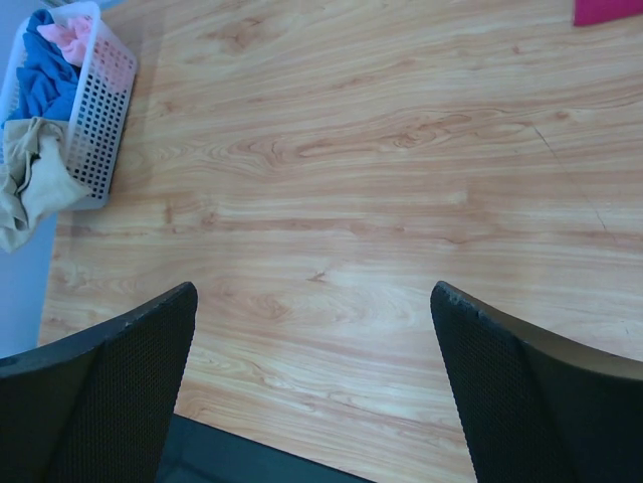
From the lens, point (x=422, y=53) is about 0.430 m away.
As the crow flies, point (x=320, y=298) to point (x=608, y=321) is 0.271 m.
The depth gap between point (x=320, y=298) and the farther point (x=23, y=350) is 0.310 m.
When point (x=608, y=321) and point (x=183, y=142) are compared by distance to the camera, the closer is point (x=608, y=321).
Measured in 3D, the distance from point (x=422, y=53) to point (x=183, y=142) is 0.374 m.
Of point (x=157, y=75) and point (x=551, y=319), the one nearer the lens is point (x=551, y=319).
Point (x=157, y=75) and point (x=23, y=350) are 0.595 m apart.
